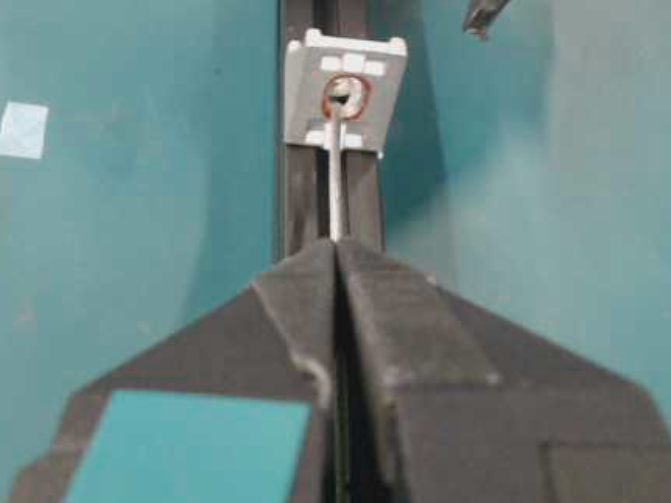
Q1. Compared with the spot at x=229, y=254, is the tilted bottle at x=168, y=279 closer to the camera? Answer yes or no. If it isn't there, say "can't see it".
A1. can't see it

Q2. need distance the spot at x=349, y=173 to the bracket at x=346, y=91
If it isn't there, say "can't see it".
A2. roughly 1.8 cm

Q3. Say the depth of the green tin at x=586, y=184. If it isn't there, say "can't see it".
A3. can't see it

